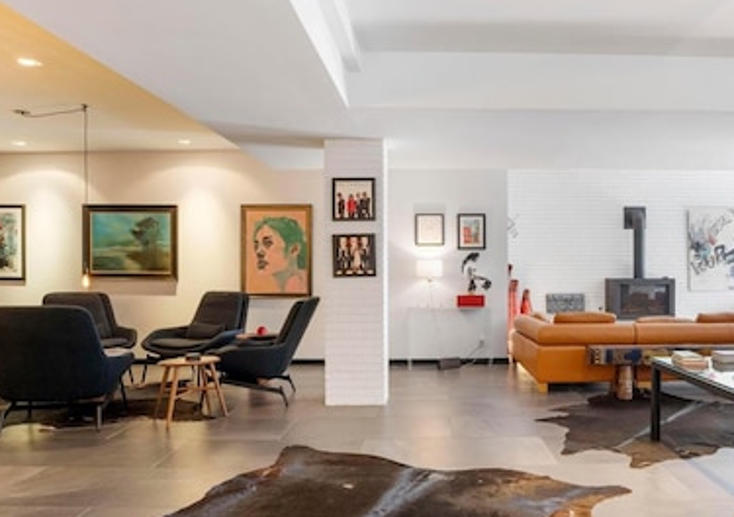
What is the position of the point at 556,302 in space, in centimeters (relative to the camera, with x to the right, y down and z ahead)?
(314, 73, 956)

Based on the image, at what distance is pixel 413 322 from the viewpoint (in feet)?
28.9

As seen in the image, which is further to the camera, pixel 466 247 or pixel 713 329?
pixel 466 247

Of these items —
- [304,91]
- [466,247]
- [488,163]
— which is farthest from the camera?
[466,247]

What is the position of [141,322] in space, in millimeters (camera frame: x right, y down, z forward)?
(-3125, 943, 8955)

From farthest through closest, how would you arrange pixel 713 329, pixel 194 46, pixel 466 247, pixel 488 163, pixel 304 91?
pixel 466 247 > pixel 488 163 > pixel 713 329 > pixel 304 91 > pixel 194 46

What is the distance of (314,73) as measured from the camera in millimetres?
4266

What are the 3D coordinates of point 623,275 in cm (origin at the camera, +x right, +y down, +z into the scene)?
(429, 27, 960)

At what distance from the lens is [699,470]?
3298 mm

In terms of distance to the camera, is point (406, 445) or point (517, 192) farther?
point (517, 192)

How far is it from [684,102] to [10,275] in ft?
28.9

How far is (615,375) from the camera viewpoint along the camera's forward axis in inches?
225

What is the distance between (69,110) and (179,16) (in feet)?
14.5

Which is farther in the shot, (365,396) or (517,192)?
(517,192)

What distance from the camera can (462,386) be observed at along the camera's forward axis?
21.9 ft

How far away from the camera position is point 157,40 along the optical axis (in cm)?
380

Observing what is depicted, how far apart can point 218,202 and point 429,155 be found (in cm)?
345

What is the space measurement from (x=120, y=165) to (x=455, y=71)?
5.81 m

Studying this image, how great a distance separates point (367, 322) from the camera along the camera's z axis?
5.91 m

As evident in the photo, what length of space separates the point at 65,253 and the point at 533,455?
7593mm

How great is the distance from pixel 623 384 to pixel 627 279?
14.4 ft

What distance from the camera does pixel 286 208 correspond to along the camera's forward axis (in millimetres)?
8784

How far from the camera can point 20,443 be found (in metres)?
4.63
